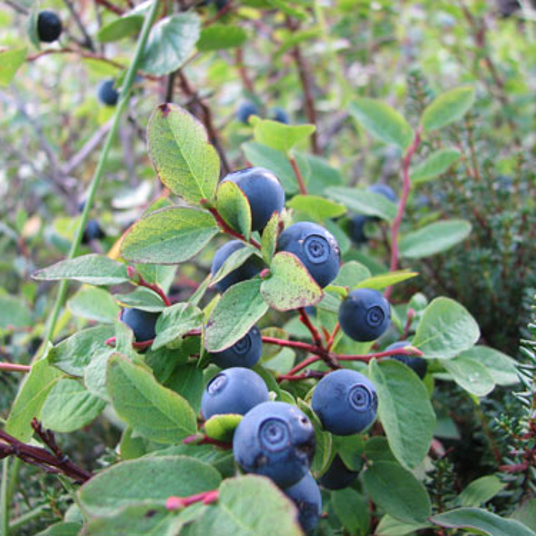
Q1. What distance is the point at (x=150, y=390) from the camera at?
A1. Roughly 8.8 cm.

Q2. What's the z-distance of the blueberry located at (x=275, y=442) from the camera?
A2. The blueberry located at (x=275, y=442) sits about 8.3 cm away.

Q3. So how much further back is the point at (x=298, y=382) than the point at (x=282, y=286), then?
A3. 2.1 cm behind.

